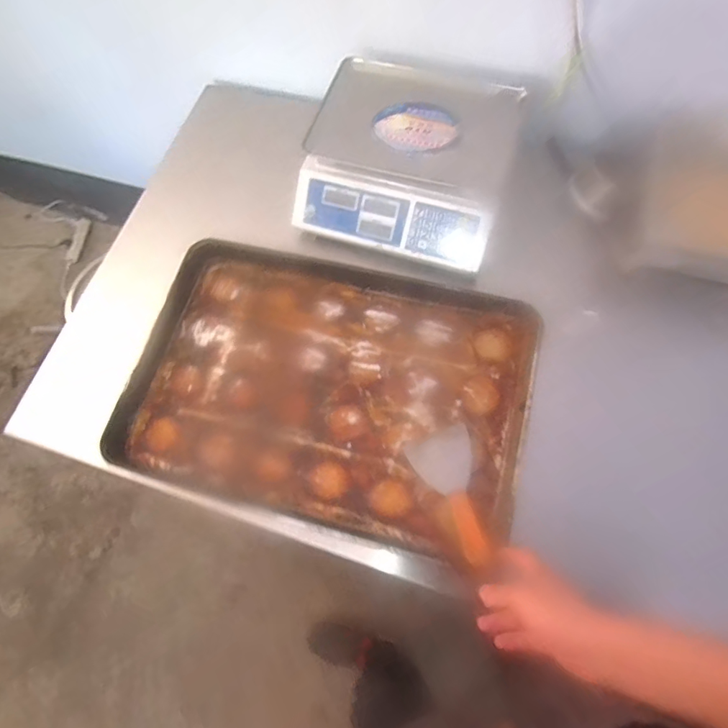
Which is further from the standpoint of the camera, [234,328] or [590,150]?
[590,150]

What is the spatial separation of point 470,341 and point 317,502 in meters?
0.352

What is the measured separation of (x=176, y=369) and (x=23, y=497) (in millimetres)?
1307

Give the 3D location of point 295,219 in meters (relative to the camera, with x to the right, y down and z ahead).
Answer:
(-0.121, -0.255, 0.815)

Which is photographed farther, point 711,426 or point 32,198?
point 32,198

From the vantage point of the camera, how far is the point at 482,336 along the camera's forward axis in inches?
30.00

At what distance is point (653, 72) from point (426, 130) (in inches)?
14.25

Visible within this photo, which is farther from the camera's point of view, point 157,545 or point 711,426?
point 157,545

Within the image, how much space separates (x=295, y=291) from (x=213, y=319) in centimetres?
15.3

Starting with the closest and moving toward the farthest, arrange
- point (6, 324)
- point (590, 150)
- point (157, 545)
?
point (590, 150) → point (157, 545) → point (6, 324)

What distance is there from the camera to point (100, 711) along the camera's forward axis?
138.9 centimetres

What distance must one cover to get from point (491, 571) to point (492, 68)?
835mm

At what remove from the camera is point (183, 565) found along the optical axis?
4.848 feet

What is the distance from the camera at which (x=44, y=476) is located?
5.403 feet

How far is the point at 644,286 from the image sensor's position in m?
0.784

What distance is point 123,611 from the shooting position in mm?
1474

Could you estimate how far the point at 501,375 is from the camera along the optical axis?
730mm

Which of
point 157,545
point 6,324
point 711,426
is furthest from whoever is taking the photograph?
point 6,324

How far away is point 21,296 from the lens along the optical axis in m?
1.923

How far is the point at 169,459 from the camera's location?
2.397 feet

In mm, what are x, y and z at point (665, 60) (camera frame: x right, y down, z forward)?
(461, -464, 706)

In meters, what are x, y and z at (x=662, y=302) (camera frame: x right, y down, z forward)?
(0.500, -0.103, 0.774)

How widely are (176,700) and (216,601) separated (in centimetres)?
29.0
